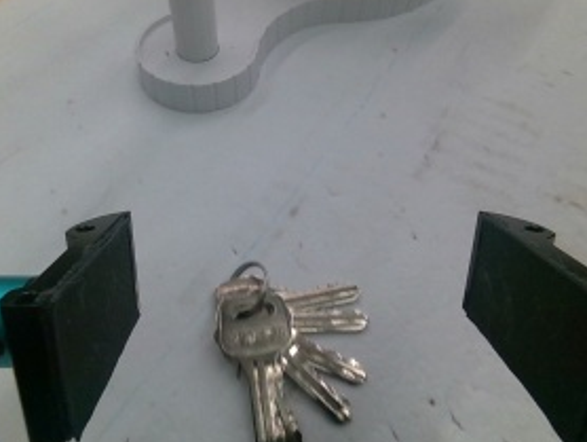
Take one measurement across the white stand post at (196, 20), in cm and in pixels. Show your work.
Physical span ≈ 1.9 cm
Edge pixels: (173, 23), (215, 18)
Span in the image = √((215 - 173)² + (23 - 18)²) = 42 px
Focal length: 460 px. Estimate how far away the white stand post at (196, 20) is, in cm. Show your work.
Distance = focal length × physical span / span in the image = 460 × 1.9 / 42 = 20.8 cm
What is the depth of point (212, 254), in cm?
17.2
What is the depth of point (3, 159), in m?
0.20
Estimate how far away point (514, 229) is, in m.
0.09
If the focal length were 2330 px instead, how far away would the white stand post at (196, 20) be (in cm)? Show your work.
Distance = focal length × physical span / span in the image = 2330 × 1.9 / 42 = 105.4 cm
